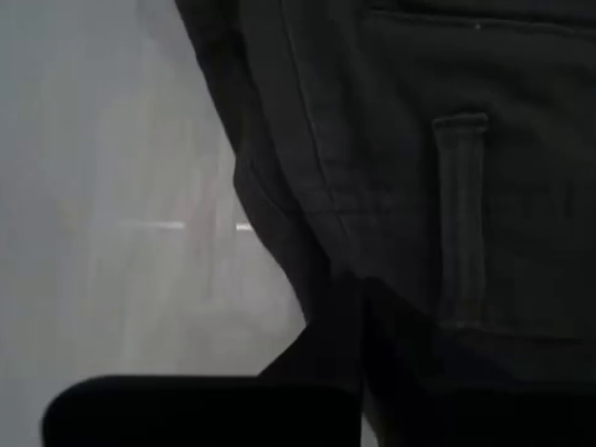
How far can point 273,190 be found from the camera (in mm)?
143

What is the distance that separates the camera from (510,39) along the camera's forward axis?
5.64 inches

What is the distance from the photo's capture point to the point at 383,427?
0.079 m

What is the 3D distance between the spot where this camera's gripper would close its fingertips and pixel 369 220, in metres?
0.038

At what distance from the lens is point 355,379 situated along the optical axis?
58 mm

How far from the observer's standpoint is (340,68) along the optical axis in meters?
0.146

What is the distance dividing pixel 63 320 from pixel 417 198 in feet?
0.431

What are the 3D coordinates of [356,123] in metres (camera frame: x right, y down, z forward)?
(0.021, -0.036, 0.144)

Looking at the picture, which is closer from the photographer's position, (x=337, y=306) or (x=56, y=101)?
(x=337, y=306)

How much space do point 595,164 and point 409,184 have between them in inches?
2.63

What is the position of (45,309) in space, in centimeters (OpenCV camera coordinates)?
(-8.9, 3.0, 14.5)

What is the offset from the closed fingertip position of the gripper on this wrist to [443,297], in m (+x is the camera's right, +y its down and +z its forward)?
(0.033, 0.006, 0.025)

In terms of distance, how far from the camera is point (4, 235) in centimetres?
15.1

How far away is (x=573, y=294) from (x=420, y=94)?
8.7 cm

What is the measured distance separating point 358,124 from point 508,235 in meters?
0.065

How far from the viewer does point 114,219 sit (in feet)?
0.489

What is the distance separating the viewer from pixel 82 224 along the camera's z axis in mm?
150

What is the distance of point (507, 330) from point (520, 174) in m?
0.055

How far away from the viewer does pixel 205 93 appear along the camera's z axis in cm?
15.5

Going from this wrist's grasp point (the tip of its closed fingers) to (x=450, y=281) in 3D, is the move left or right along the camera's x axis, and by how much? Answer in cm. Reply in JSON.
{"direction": "right", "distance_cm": 3.6}

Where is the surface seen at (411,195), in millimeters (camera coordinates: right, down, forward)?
(40, -10, 140)

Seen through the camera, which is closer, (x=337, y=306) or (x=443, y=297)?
(x=337, y=306)

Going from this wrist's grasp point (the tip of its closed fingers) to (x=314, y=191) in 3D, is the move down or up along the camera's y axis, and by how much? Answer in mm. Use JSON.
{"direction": "up", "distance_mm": 30}

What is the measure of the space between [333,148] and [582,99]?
93 millimetres
